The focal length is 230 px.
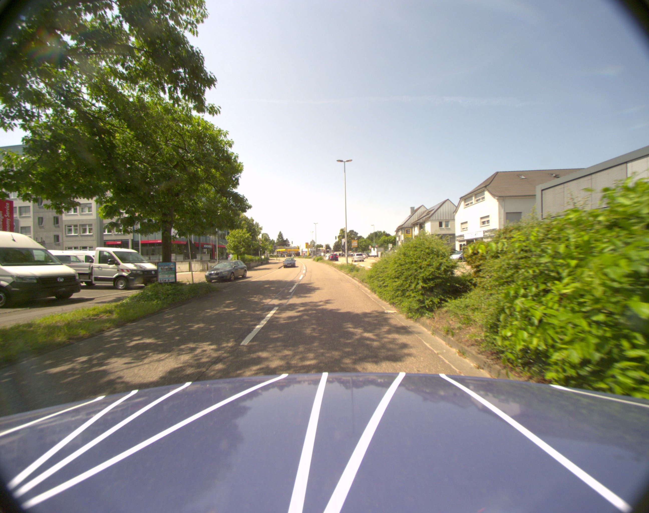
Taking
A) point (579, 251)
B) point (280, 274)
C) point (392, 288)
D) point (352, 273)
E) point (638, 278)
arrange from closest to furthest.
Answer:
1. point (638, 278)
2. point (579, 251)
3. point (392, 288)
4. point (352, 273)
5. point (280, 274)

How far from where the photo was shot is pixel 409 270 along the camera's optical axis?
538 centimetres

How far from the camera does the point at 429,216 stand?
158 ft

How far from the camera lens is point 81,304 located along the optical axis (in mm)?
9143

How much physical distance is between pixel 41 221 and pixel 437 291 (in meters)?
59.8

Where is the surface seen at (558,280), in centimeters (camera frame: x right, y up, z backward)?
(203, -19, -199)

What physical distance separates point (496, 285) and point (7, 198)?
10.7m

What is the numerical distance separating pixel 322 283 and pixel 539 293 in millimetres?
11859

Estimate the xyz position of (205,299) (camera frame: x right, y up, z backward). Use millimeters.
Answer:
(-5151, -1719, -9734)

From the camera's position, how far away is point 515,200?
90.4 feet

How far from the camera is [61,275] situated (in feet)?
29.1

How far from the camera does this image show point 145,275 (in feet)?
42.1

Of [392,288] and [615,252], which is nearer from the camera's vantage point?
[615,252]

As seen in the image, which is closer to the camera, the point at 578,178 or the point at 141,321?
the point at 141,321

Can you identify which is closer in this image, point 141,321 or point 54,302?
point 141,321

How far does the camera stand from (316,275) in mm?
19319

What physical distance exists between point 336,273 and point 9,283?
1726cm

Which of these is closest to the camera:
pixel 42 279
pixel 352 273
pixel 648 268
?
pixel 648 268

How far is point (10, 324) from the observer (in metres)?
6.37

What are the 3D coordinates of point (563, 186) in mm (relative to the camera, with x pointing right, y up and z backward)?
(19533, 5967, -18756)

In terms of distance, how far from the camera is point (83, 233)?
37.2 metres

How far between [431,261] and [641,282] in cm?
410

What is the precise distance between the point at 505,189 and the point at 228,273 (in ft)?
109
